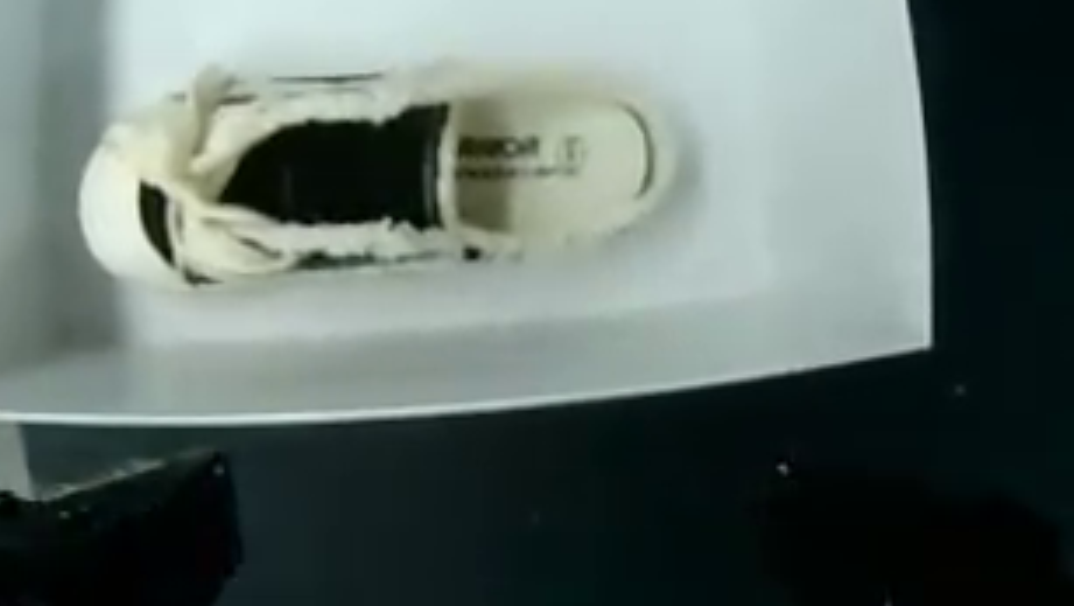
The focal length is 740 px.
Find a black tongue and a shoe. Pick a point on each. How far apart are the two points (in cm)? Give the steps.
Black tongue: pixel (341, 169), depth ≈ 27.8 cm
Shoe: pixel (246, 180), depth ≈ 28.2 cm
Offset across the image ≈ 4.0 cm
Depth offset = 28.2 - 27.8 = 0.4 cm
Total distance = √(offset across the image² + depth offset²) = √(4.0² + 0.4²) = 4.0 cm
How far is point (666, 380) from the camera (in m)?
0.219
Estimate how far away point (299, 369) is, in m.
0.275
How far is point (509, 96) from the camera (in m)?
0.299
